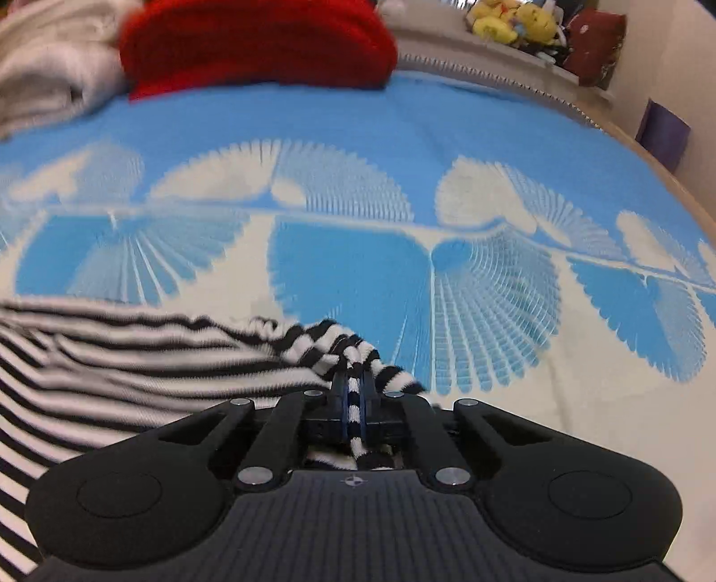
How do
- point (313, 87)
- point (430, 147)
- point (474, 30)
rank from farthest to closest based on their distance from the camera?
point (474, 30)
point (313, 87)
point (430, 147)

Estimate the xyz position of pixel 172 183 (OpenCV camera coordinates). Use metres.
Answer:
(-0.201, -0.129, 0.313)

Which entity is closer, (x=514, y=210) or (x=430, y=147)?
(x=514, y=210)

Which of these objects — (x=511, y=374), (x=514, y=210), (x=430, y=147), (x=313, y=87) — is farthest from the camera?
(x=313, y=87)

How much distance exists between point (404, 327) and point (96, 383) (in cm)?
19.6

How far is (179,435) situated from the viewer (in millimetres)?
69

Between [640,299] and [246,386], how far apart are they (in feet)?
1.304

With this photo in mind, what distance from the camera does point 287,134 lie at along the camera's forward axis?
0.407 meters

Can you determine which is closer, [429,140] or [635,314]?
[635,314]

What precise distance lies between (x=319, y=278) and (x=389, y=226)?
0.090 meters

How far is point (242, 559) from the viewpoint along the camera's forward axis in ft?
0.116

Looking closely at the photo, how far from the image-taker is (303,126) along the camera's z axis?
0.427 meters

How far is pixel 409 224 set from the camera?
0.985 feet

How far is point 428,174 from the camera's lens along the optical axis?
1.205 feet

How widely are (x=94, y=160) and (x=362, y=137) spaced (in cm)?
39.4

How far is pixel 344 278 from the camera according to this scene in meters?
0.249

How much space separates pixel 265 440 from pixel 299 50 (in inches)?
26.72

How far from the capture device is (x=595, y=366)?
0.215 metres

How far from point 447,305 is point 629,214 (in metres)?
0.454

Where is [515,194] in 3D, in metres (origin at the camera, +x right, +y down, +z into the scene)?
(0.197, -0.132, 0.365)

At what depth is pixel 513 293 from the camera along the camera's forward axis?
25.6 cm

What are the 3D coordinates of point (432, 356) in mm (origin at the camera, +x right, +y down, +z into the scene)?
(50, 36, 212)

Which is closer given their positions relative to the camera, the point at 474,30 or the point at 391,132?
the point at 391,132
